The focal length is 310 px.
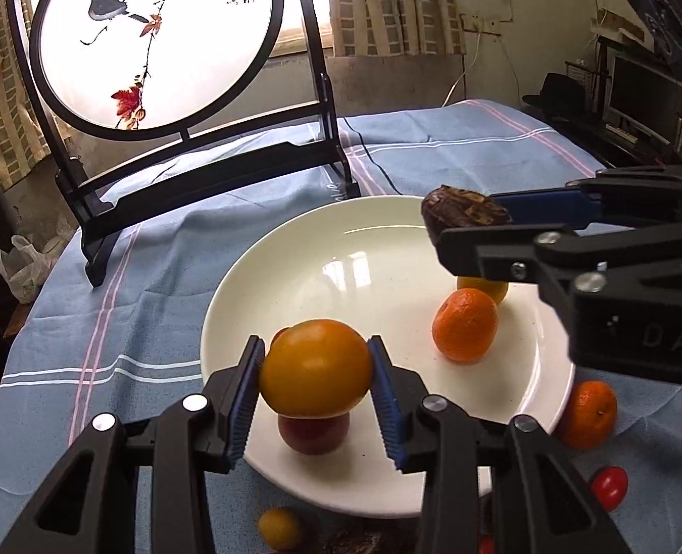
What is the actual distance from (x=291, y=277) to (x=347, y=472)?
16.0cm

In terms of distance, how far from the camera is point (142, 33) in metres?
0.20

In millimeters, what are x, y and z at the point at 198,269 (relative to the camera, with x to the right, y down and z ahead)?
(-145, -7, 295)

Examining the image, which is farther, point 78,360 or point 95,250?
point 95,250

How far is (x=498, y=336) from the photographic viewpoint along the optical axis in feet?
0.65

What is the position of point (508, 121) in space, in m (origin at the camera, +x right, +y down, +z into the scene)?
(0.340, -0.302, 0.495)

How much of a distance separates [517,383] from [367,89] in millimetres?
1048

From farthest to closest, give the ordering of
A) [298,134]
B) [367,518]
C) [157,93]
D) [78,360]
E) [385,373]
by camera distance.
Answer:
[298,134] → [157,93] → [78,360] → [367,518] → [385,373]

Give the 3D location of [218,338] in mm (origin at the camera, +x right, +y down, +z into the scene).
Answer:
(-82, 42, 196)

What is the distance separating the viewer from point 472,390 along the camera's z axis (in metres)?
0.17

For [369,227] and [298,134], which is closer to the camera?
[369,227]

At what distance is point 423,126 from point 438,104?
0.64 m

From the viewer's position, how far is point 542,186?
0.34 metres

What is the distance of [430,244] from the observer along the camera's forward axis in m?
0.27

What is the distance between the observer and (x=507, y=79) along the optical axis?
933mm

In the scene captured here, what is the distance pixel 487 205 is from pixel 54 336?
16.00 inches

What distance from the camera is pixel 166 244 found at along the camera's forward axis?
32.7cm

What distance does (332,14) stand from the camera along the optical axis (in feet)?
2.08

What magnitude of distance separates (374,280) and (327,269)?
0.04 metres

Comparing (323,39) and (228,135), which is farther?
(323,39)

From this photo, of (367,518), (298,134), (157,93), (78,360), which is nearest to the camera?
(367,518)

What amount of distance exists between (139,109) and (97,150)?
0.90 metres

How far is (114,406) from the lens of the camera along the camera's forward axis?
171 mm
